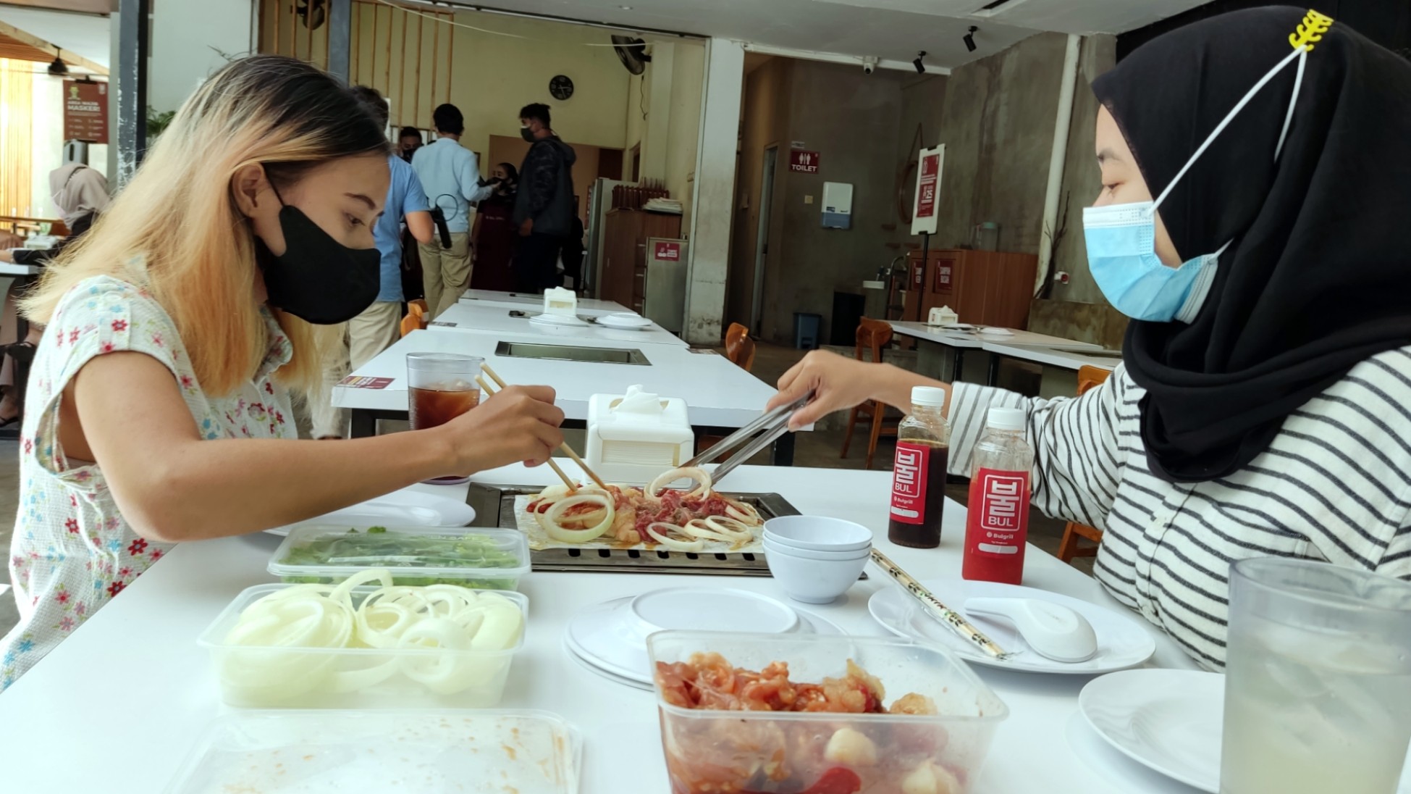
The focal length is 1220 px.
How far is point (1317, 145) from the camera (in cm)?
87.2
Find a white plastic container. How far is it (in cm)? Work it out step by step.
Location: (383, 752)
Endpoints: (188, 755), (580, 749)
Size in the image = sqrt((580 - 188)^2 + (755 - 749)^2) = 392 px
Physical size: about 18.8 cm
Depth = focal length * physical size / size in the image = 1220 * 18.8 / 392 = 58.5 cm
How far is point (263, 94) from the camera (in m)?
1.007
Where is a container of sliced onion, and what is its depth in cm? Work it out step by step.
Location: (364, 645)
Endpoints: (200, 645), (523, 642)
Size in the image = sqrt((523 - 200)^2 + (645 - 642)^2) = 323 px
Physical size: about 17.1 cm
Depth = focal length * physical size / size in the image = 1220 * 17.1 / 323 = 64.6 cm
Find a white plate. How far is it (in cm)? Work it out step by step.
Location: (1003, 633)
Endpoints: (868, 605), (1153, 650)
Size in the image = sqrt((1153 - 868)^2 + (650 - 605)^2) = 289 px
Physical size: about 19.0 cm
Depth = focal length * physical size / size in the image = 1220 * 19.0 / 289 = 80.2 cm
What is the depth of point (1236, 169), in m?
0.904
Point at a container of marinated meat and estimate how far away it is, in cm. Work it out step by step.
Location: (806, 742)
Endpoints: (659, 703), (997, 725)
Size in the image = sqrt((997 - 659)^2 + (725 - 703)^2) = 339 px
Physical size: about 15.7 cm
Depth = focal length * physical size / size in the image = 1220 * 15.7 / 339 = 56.5 cm
